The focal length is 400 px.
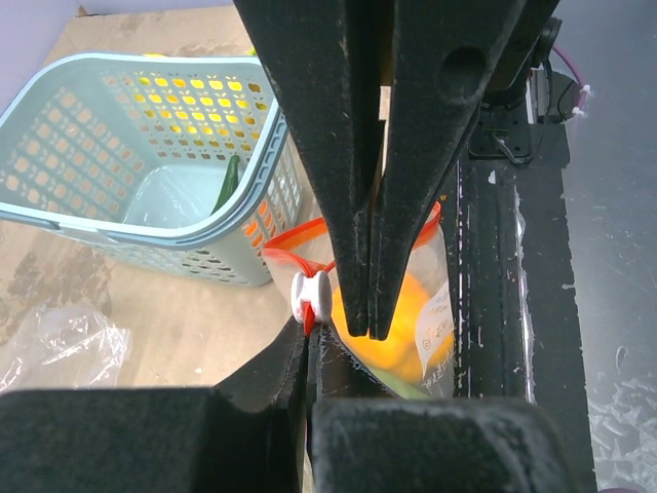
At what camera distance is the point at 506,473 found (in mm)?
29

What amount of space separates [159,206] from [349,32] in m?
0.52

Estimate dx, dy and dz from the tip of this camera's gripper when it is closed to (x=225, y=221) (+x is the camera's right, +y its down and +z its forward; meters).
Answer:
(-0.071, -0.046, 0.144)

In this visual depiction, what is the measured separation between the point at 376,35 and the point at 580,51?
1.956 feet

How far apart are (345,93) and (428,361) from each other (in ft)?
0.62

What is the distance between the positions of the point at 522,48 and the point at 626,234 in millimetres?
400

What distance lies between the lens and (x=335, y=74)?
69 millimetres

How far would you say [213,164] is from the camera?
0.53 metres

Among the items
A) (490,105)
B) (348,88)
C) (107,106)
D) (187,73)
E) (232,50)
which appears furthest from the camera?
(232,50)

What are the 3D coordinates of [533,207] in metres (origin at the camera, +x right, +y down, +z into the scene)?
(0.220, -0.046, 0.437)

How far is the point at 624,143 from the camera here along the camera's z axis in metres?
0.45

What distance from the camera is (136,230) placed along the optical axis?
306 millimetres

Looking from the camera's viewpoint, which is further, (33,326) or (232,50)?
(232,50)

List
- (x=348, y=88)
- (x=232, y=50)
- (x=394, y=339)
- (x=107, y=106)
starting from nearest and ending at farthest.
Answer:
(x=348, y=88) → (x=394, y=339) → (x=107, y=106) → (x=232, y=50)

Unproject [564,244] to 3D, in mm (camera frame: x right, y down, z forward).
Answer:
(240, -5, 413)

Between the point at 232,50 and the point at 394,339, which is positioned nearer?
the point at 394,339

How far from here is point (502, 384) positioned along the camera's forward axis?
0.37 metres

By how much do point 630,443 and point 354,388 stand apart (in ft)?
1.24

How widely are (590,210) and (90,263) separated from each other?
0.60 m

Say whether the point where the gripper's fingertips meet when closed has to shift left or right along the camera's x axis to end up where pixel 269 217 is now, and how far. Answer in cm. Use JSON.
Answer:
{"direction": "left", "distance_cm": 5.2}

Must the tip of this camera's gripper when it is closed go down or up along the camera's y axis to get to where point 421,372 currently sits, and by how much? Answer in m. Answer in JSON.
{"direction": "down", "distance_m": 0.044}

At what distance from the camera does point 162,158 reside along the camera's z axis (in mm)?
539

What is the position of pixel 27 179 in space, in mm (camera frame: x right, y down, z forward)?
(-313, -72, 403)

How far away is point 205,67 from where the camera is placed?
1.271ft

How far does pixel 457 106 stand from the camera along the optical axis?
0.226 ft

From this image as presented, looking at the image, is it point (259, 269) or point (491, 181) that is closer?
point (259, 269)

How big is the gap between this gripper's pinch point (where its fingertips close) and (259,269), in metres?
0.27
